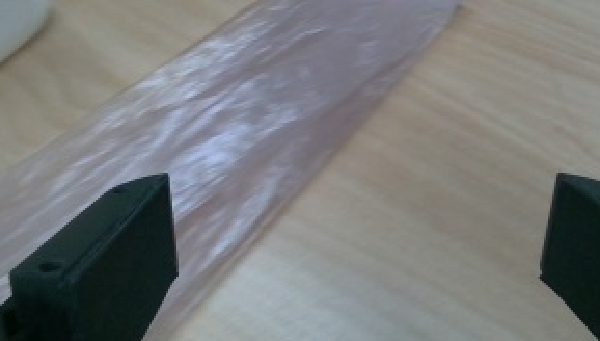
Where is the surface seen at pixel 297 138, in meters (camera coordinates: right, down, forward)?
(-0.001, -0.014, 0.193)

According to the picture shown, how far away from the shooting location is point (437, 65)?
218mm

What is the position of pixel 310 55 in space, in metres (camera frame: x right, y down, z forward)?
(0.005, -0.056, 0.220)

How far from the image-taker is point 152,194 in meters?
0.09

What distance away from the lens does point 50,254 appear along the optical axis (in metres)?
0.07

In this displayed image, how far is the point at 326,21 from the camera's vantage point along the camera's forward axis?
0.23 m

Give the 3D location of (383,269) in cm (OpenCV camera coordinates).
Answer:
(3.0, 3.6, 16.2)

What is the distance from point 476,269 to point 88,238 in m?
0.14

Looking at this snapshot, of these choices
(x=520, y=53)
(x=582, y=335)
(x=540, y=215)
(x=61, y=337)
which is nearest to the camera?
(x=61, y=337)

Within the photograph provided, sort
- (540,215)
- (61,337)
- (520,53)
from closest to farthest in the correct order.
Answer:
1. (61,337)
2. (540,215)
3. (520,53)

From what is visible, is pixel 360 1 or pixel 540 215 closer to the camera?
pixel 540 215

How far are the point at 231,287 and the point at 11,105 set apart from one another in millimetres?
128

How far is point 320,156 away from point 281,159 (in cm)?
1.6

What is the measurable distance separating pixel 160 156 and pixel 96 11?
10.0cm

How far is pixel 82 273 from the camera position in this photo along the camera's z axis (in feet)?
0.21

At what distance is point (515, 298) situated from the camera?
0.16m

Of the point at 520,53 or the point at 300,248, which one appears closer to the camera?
the point at 300,248

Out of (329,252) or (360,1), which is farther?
(360,1)

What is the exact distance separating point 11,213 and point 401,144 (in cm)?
15.4

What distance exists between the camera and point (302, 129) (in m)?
0.20

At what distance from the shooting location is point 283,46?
8.74 inches

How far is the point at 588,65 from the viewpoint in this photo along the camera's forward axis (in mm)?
220

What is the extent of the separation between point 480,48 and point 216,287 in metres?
0.17
